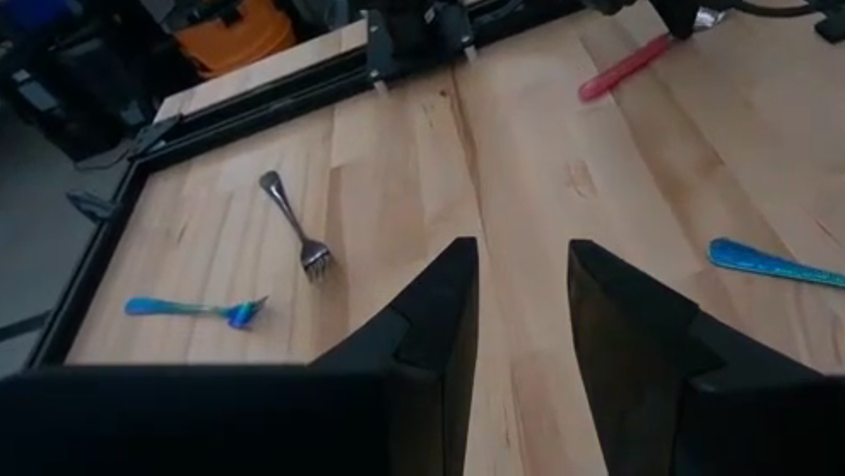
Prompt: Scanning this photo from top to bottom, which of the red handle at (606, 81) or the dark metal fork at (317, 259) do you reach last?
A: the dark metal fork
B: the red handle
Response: A: the dark metal fork

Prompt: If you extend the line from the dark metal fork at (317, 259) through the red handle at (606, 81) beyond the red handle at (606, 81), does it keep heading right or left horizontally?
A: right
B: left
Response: A: right

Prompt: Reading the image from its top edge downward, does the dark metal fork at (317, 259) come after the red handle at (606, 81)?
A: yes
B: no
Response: A: yes

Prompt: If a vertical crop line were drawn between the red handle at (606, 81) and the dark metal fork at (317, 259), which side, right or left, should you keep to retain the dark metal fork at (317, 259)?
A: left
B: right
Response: A: left

